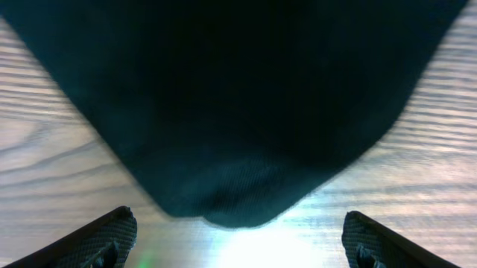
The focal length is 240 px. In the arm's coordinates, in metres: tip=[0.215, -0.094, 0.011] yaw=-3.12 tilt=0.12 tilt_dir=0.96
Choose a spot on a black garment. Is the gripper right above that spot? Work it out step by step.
Black garment: at (237, 94)
Where the gripper would land: (240, 184)
Error right in the image ≈ -0.001 m
Error up in the image ≈ 0.045 m
Image right, in the arm's axes = (cos(yaw), sin(yaw)) = (cos(-3.12), sin(-3.12)) = (-1.000, -0.022)
Image up, in the arm's axes = (-sin(yaw), cos(yaw)) = (0.022, -1.000)
Move = error right × image right + error up × image up = -0.001 × (-1.000, -0.022) + 0.045 × (0.022, -1.000) = (0.002, -0.045) m
Target = tip + move = (0.215, -0.094) + (0.002, -0.045) = (0.217, -0.139) m
Length of the move = √(0.002² + (-0.045)²) = 0.045 m
Lined up (within 0.02 m)? 0.045 ≥ 0.02, so no
